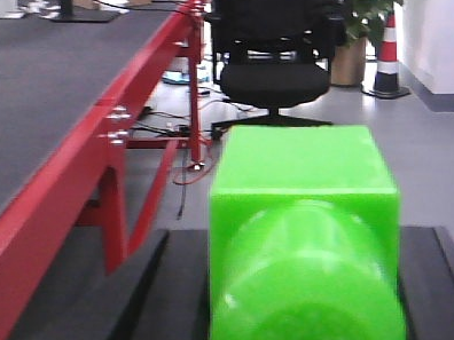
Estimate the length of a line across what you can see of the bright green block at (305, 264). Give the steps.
True size ≈ 3.1 cm
Edges: (209, 264), (398, 264)
Size in the image = 398 - 209 = 189 px
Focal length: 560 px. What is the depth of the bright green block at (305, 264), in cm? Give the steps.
Distance from the camera = focal length · true size / size in the image = 560 · 3.1 / 189 = 9.2 cm
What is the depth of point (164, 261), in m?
0.107
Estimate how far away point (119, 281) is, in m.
0.099
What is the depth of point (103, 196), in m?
1.083
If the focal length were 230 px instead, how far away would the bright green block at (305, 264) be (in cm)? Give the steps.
Distance from the camera = focal length · true size / size in the image = 230 · 3.1 / 189 = 3.8 cm
